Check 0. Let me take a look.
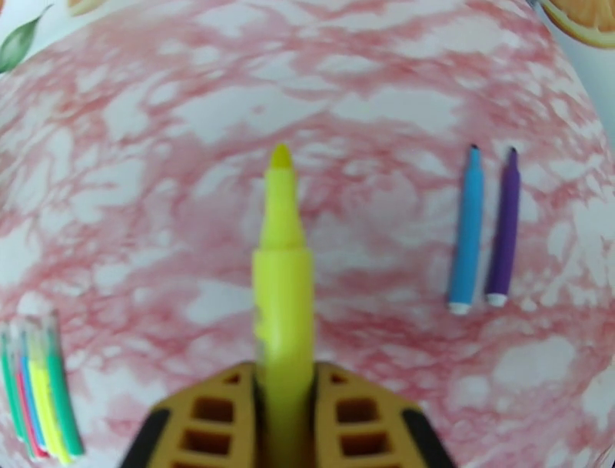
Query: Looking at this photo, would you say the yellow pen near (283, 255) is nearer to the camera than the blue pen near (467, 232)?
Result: Yes.
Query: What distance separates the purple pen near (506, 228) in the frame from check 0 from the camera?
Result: Approximately 7.0 in.
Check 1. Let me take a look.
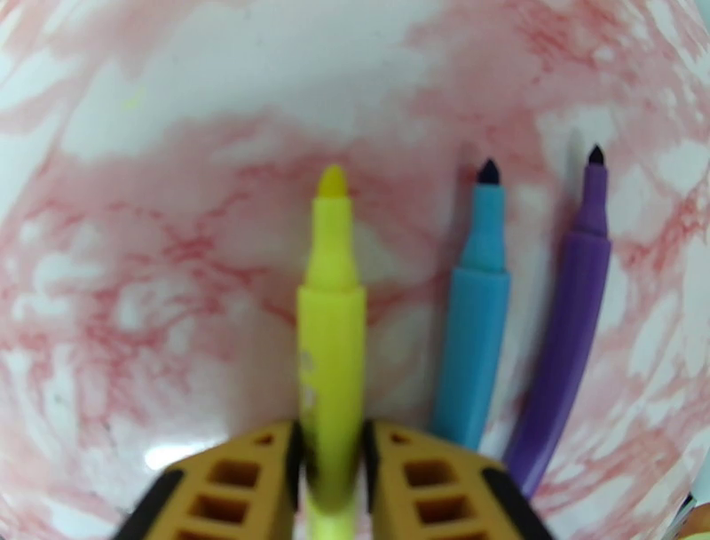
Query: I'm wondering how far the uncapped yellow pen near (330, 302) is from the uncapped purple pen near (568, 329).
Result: Approximately 2.5 in.
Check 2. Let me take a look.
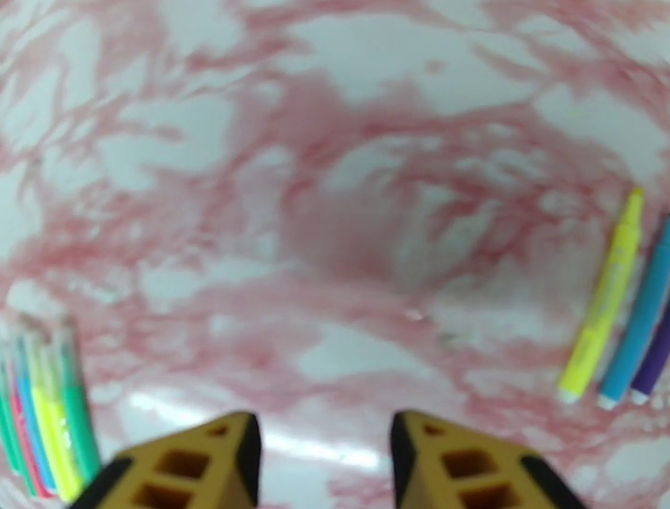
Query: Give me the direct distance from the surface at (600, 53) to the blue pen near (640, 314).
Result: Approximately 6.2 in.
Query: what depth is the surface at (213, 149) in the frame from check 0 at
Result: Approximately 9.4 in.
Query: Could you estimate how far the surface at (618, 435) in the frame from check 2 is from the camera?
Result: Approximately 6.8 in.
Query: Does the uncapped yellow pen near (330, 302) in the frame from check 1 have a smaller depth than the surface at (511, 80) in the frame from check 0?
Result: Yes.
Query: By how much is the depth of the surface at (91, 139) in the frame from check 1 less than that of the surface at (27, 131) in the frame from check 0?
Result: 8.7 in.
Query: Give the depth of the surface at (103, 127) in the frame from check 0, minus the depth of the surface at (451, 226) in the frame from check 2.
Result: 3.6 in.
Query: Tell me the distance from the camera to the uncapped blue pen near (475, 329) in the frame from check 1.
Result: Approximately 3.1 in.
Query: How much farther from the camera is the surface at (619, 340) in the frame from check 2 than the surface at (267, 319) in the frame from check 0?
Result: 3.9 in.
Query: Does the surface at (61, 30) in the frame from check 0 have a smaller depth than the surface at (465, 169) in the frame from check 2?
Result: No.
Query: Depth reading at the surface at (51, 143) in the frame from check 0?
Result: Approximately 11.0 in.
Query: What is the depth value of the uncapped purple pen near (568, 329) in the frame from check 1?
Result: Approximately 3.2 in.
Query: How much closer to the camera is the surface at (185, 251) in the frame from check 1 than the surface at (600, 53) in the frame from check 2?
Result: 3.4 in.
